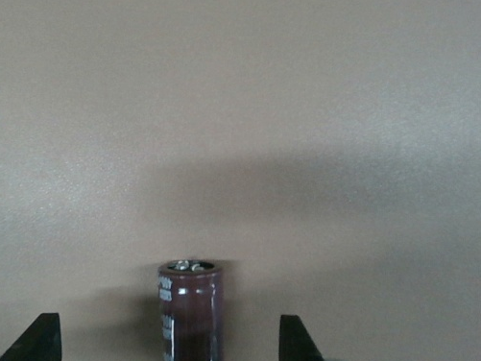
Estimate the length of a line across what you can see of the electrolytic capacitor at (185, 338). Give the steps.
Actual size ≈ 2.6 cm
Endpoints: (163, 339), (223, 338)
Size in pixels = √((223 - 163)² + (339 - 338)²) = 60 px
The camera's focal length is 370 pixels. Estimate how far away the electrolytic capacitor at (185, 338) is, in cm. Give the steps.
Distance = focal length · actual size / size in pixels = 370 · 2.6 / 60 = 16.0 cm
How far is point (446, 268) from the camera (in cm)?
18.0
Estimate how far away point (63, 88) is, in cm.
18.2
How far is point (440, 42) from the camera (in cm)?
17.7
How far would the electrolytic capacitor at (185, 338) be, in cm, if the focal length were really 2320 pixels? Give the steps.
Distance = focal length · actual size / size in pixels = 2320 · 2.6 / 60 = 100.5 cm
